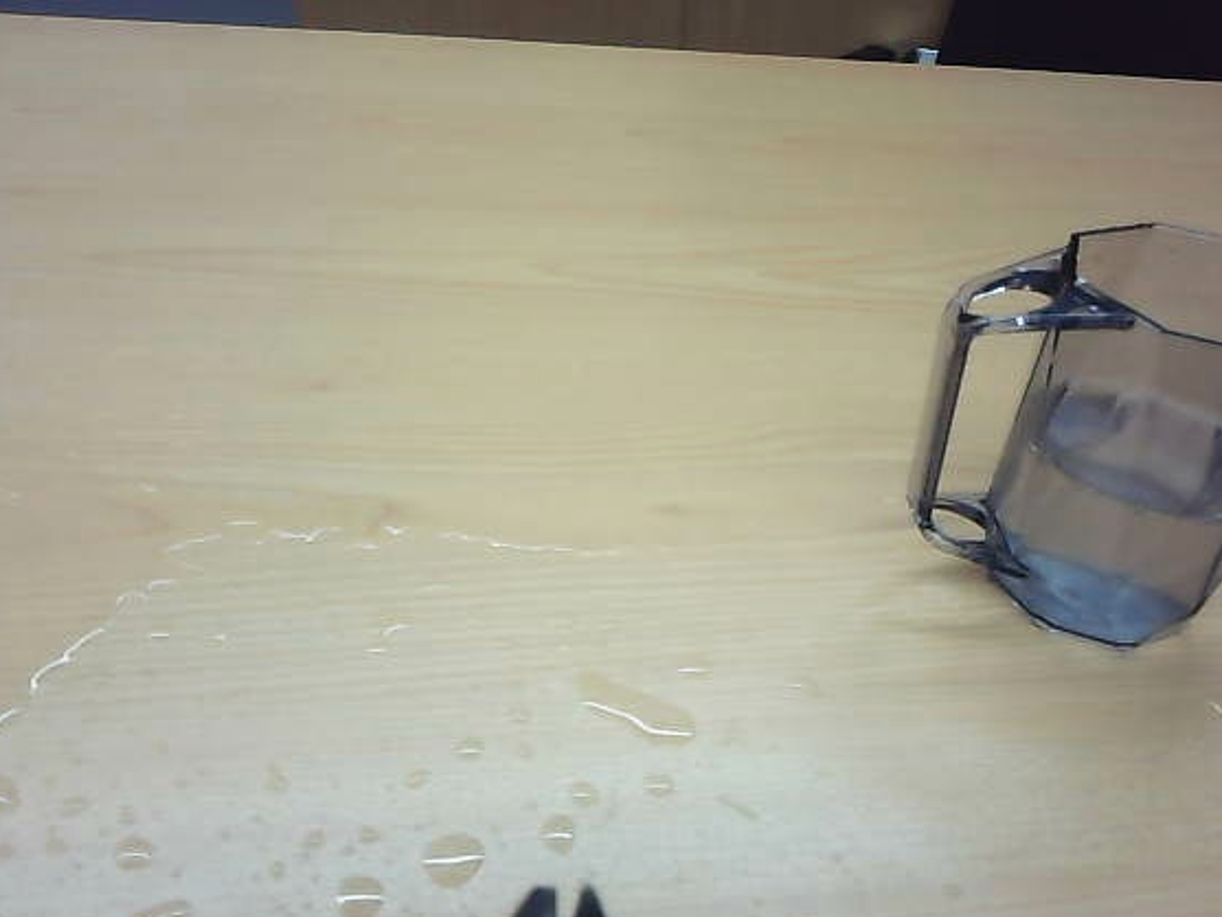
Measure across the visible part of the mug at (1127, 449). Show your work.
True span ≈ 12.3 cm
Endpoints: (1089, 639), (1172, 226)
Span in the image = sqrt((1172 - 1089)^2 + (639 - 226)^2) = 421 px
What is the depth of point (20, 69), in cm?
65.7
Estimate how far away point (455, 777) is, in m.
0.247
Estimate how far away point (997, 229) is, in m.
0.572
